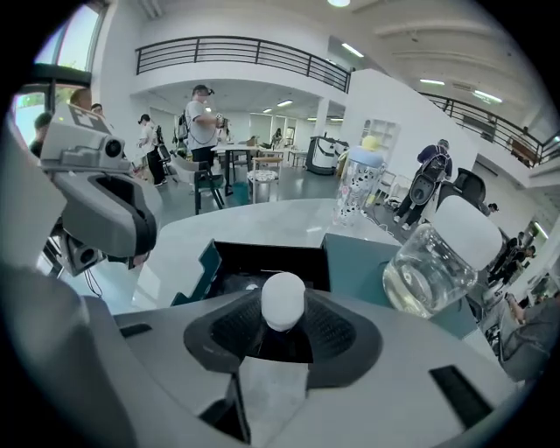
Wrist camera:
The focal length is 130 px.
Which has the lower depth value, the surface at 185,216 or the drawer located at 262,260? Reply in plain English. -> I'd say the drawer located at 262,260.
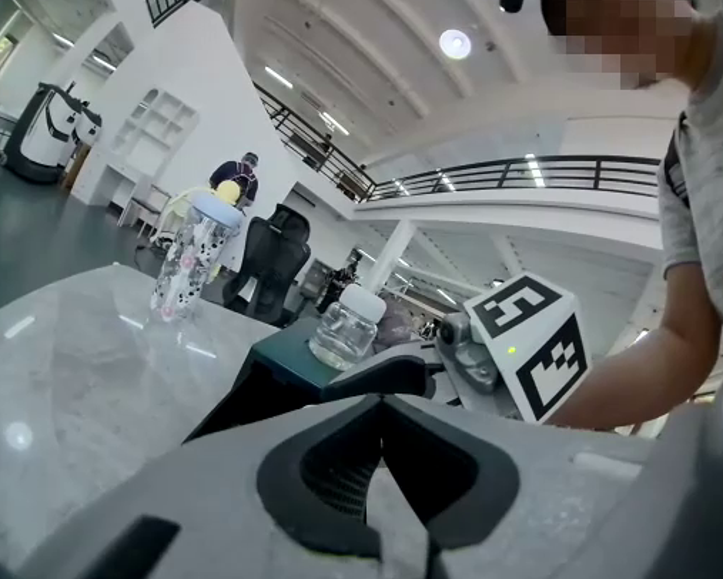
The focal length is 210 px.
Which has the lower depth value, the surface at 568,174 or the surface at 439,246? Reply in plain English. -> I'd say the surface at 568,174.
